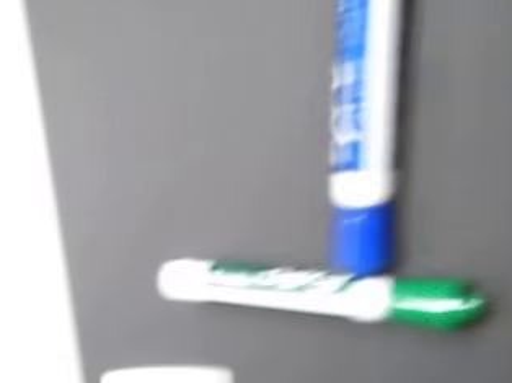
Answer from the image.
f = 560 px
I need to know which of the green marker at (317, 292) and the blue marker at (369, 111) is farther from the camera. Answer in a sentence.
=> Of the green marker at (317, 292) and the blue marker at (369, 111), the one farther from the camera is the green marker.
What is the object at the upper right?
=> It is a blue and white marker.
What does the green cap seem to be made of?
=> It seems to be made of plastic.
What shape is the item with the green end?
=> Long, thin cylinder
